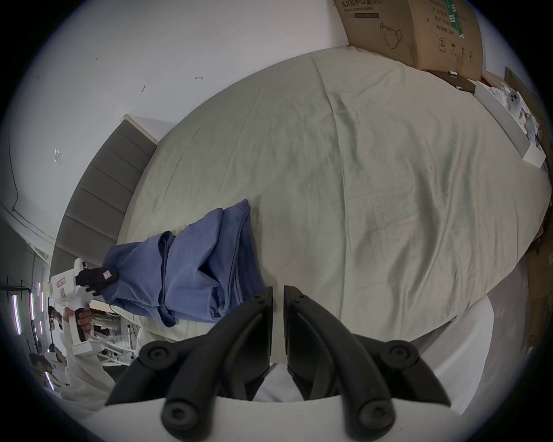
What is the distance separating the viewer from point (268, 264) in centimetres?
20.6

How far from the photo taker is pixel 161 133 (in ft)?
3.04

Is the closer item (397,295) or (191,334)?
(397,295)

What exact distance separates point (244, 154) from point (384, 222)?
28.5 centimetres

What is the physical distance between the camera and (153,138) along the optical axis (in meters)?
0.94

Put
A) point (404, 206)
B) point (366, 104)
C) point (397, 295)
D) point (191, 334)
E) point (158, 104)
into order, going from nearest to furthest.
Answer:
point (397, 295) < point (404, 206) < point (191, 334) < point (366, 104) < point (158, 104)

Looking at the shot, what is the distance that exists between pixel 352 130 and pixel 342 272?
9.09 inches

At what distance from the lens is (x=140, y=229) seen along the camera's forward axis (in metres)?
0.43

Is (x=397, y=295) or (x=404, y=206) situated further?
(x=404, y=206)

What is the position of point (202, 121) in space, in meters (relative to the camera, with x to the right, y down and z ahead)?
(-0.320, -0.436, 0.579)

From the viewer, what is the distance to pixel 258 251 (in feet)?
0.72

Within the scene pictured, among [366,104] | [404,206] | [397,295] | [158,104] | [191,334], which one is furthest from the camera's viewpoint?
[158,104]

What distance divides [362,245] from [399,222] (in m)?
0.06

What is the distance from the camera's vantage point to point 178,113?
835 millimetres

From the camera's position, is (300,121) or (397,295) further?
(300,121)

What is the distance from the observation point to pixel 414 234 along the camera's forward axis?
14.4 cm

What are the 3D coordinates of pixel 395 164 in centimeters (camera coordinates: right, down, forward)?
(16.8, -8.0, 18.2)

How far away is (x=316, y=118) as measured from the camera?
0.28 m

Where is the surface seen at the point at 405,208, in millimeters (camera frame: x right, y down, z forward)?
(157, -16, 158)

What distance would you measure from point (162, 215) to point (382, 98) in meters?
0.61

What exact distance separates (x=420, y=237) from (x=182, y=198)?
462 mm

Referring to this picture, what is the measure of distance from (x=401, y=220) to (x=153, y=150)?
1.40 meters

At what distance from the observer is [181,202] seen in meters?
0.35
